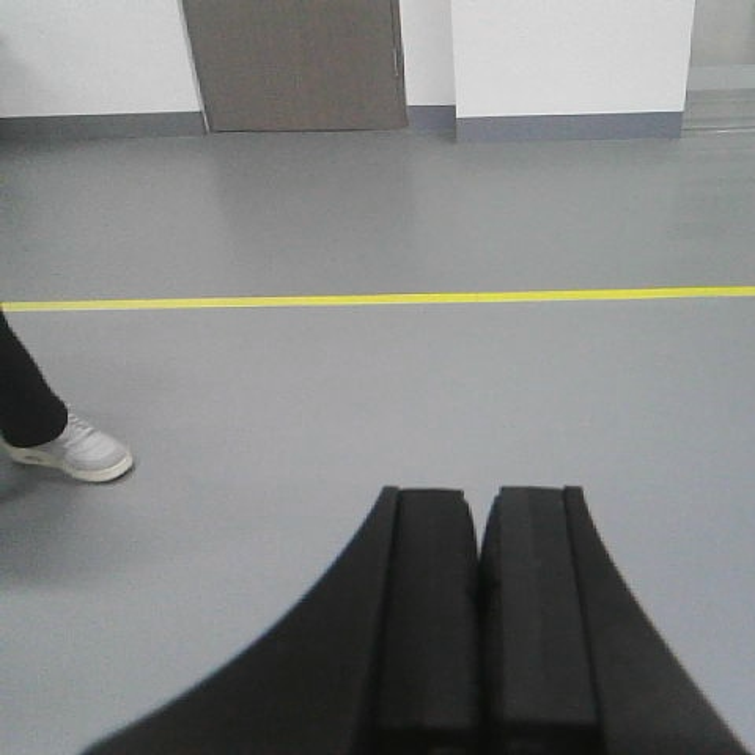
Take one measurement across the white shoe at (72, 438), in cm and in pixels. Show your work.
True size ≈ 10.1 cm
Opposite edges: (63, 470), (78, 419)
Size in the image = √((78 - 63)² + (470 - 419)²) = 53 px
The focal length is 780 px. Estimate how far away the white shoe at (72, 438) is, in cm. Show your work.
Depth = focal length × true size / size in the image = 780 × 10.1 / 53 = 148.6 cm
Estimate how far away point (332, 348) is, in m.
1.885
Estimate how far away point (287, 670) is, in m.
0.093
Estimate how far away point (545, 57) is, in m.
3.125
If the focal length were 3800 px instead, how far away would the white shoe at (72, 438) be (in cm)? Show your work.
Depth = focal length × true size / size in the image = 3800 × 10.1 / 53 = 724.2 cm
